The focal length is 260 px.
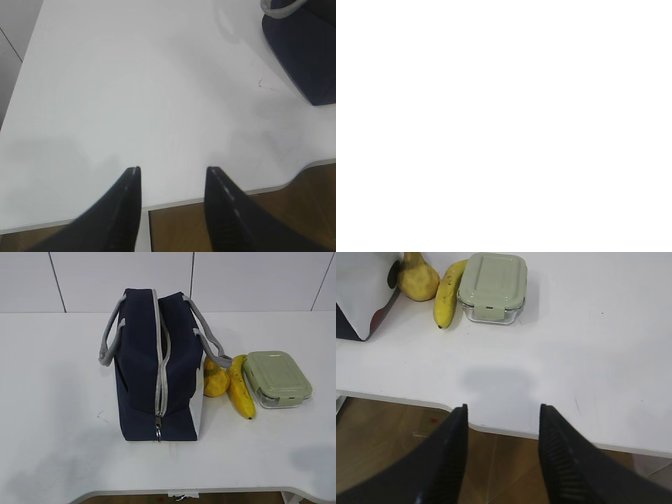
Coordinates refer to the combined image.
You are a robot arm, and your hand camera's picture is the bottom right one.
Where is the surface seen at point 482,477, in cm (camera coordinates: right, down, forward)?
(-9.0, 44.0, 104.3)

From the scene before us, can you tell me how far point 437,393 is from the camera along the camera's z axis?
359mm

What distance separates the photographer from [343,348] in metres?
0.393

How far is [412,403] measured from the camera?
36.0 centimetres

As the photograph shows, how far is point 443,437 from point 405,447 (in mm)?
1133

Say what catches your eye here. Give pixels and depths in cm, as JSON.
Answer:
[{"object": "pear", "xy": [418, 278], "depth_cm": 41.9}]

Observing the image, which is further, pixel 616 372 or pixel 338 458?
pixel 338 458

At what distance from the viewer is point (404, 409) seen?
1.199 m

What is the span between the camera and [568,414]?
35.3 centimetres

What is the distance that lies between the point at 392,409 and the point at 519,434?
1014 millimetres

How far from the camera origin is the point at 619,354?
418mm

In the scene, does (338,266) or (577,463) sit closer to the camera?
(577,463)

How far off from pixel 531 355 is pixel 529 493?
79.3 cm

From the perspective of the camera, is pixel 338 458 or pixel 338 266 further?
pixel 338 458

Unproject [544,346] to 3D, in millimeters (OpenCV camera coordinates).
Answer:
(65, -36, 421)

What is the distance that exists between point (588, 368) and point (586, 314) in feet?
0.398

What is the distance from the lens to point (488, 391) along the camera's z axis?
14.41 inches

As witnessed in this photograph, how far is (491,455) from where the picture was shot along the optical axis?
109.0 centimetres
